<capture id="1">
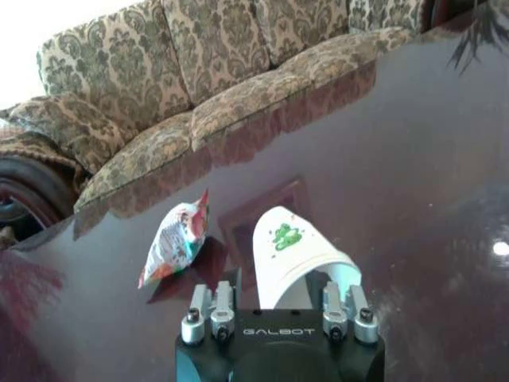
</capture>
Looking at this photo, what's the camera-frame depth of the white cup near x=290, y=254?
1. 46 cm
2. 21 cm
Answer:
2
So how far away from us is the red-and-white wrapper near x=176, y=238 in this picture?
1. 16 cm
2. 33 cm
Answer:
2
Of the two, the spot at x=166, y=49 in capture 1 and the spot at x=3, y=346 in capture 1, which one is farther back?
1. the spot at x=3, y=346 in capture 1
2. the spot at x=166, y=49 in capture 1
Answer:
2
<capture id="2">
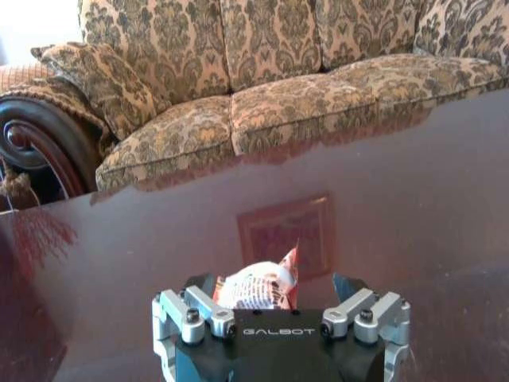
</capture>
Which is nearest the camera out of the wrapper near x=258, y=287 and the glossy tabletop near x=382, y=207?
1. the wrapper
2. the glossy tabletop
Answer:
1
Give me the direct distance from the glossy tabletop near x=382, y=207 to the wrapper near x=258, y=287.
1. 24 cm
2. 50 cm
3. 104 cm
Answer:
1
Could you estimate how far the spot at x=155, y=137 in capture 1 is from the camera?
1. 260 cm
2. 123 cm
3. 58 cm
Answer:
2
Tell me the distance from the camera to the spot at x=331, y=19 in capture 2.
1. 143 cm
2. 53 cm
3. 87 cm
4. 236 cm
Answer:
1
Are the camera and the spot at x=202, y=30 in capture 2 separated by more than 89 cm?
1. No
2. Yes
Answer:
2
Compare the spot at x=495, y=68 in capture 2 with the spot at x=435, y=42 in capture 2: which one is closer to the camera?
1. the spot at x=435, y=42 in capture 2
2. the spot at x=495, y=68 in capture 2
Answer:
2
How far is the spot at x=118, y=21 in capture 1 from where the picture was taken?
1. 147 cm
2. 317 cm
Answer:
1
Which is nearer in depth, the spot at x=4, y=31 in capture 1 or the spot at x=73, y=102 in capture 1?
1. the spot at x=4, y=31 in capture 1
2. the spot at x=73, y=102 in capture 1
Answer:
2
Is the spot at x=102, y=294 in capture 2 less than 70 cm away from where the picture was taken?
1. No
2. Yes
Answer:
2
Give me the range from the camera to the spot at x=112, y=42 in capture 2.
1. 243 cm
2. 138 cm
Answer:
2
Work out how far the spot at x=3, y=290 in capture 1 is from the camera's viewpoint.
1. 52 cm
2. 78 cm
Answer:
1
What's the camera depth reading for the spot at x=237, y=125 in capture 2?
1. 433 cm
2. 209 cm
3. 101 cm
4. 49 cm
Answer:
3
